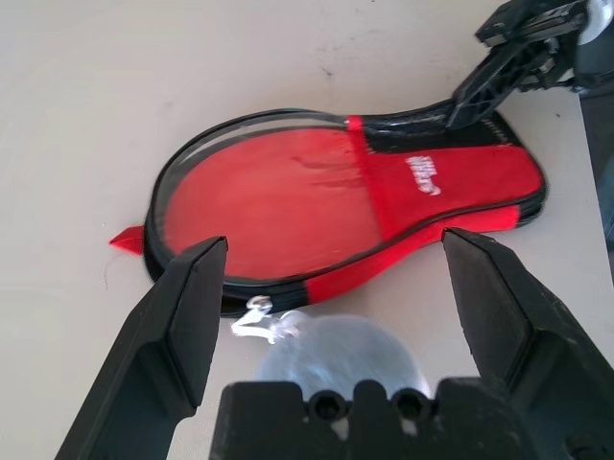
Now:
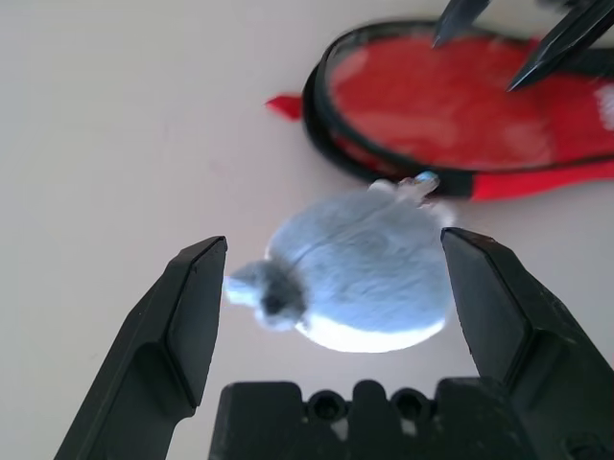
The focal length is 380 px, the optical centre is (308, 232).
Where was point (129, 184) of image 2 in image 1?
[75, 366]
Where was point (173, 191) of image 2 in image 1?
hidden
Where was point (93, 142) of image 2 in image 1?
[20, 325]
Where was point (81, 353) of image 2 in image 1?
out of view
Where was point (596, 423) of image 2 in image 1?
on the gripper
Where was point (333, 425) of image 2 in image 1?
on the gripper
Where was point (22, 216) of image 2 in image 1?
out of view
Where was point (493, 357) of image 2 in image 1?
on the gripper
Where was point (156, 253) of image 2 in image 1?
hidden
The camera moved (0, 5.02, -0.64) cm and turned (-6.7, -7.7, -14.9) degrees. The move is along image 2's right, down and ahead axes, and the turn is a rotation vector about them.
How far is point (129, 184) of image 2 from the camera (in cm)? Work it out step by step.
Same point in image 1: (75, 366)
Lens distortion: small
With the camera's turn undone = (75, 366) rotated by (6.7, 7.7, 14.9) degrees = (126, 259)
Shift in y = 259 − 184 = 75 px
Pixels from centre = 259 − 232 = 27 px
Depth = (focal length × move down − pixels from centre × move ahead) ÷ shift = (380 × 5.02 − 27 × (-0.64)) ÷ 75 = (1907.6 − (-17.28)) ÷ 75 = 1924.88 ÷ 75 = 25.7 cm
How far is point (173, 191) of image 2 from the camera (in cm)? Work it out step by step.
Same point in image 1: hidden, so can't triangulate
Estimated depth ≈ 24.7 cm
